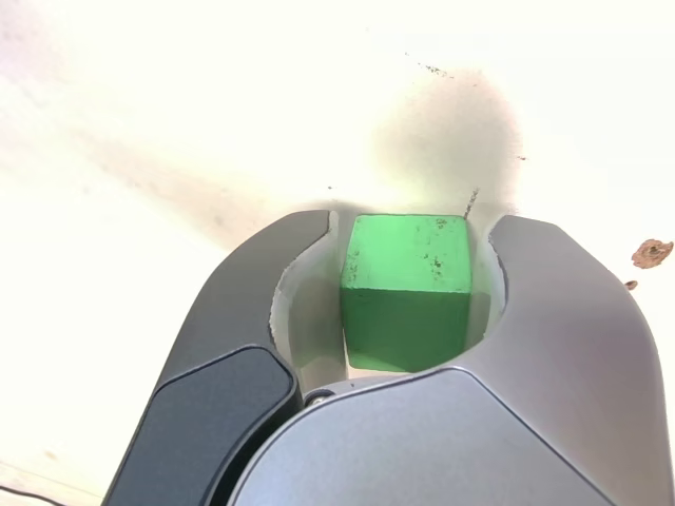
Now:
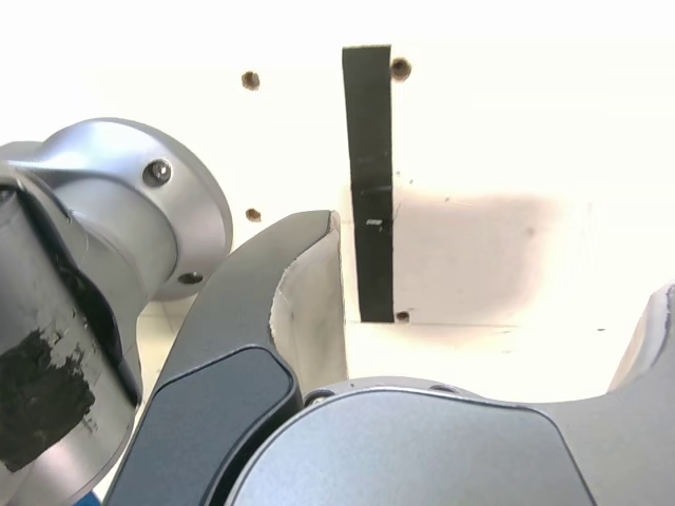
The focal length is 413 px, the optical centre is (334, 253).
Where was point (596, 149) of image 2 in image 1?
out of view
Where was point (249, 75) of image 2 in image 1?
out of view
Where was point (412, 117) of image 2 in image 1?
out of view
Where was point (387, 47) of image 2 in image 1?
out of view
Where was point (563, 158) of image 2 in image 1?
out of view
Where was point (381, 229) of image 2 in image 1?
out of view
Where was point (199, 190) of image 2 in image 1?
out of view
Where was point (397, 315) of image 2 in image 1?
out of view
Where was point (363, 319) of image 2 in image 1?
out of view
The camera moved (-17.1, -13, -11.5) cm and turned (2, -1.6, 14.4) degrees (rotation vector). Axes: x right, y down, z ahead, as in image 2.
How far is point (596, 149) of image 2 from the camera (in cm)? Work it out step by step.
In image 1: out of view, so can't triangulate
Estimated depth ≈ 17.9 cm
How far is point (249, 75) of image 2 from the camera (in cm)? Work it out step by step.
In image 1: out of view, so can't triangulate
Estimated depth ≈ 17.8 cm
